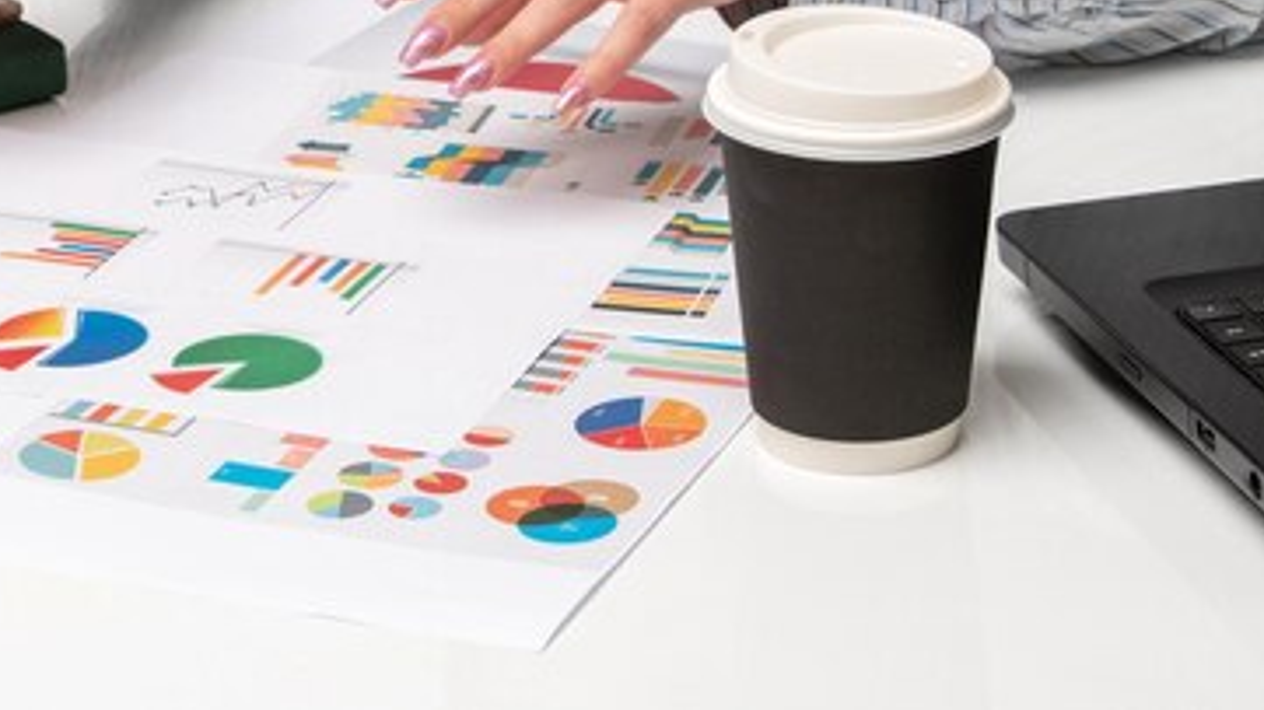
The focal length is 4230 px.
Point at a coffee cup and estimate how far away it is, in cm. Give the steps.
Position in the image: (859, 225)
Opposite edges: (856, 8), (863, 470)
Size in the image = √((863 - 856)² + (470 - 8)²) = 462 px
True size ≈ 11.9 cm
Depth = focal length · true size / size in the image = 4230 · 11.9 / 462 = 109.0 cm
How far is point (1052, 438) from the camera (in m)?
1.132
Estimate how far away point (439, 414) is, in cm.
114.1
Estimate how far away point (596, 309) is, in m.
1.200
